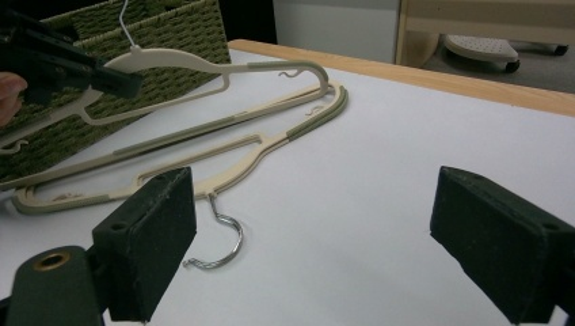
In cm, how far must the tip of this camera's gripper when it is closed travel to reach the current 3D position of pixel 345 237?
14.1

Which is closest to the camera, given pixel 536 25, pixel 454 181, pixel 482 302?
pixel 454 181

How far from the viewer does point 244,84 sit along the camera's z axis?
0.478 meters

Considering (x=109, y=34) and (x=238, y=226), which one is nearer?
(x=238, y=226)

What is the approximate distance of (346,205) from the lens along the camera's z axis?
0.262m

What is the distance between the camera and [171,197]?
0.267 ft

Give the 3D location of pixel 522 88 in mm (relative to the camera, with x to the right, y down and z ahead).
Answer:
(317, -99, 393)

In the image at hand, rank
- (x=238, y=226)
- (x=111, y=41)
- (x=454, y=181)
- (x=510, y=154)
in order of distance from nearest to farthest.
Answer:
1. (x=454, y=181)
2. (x=238, y=226)
3. (x=510, y=154)
4. (x=111, y=41)

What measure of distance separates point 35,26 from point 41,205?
0.177 m

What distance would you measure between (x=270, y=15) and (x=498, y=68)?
1296mm

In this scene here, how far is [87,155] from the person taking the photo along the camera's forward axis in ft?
1.252

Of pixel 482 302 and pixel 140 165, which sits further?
pixel 140 165

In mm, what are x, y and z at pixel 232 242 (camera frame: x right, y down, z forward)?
(-46, 67, 249)

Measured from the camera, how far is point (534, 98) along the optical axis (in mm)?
370

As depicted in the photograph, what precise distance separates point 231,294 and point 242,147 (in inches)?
7.00

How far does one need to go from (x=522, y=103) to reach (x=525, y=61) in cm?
167.2

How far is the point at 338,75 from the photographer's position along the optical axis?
0.459 metres

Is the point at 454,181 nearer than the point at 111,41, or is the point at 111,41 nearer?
the point at 454,181

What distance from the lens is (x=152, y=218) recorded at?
7.2cm

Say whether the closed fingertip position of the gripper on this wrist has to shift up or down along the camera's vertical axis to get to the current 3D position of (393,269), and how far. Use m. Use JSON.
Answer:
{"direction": "down", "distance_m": 0.070}

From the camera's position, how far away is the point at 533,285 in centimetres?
6.4

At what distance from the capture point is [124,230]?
63 millimetres

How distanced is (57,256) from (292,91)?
0.400 metres

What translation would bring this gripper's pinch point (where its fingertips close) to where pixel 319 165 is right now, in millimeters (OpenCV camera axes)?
(25, -4, 195)

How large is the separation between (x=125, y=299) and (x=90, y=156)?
1.257 ft

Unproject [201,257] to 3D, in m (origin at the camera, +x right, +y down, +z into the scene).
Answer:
(-0.071, 0.078, 0.243)

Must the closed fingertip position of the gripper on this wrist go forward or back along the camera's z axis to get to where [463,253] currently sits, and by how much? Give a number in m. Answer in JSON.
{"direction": "back", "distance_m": 0.027}
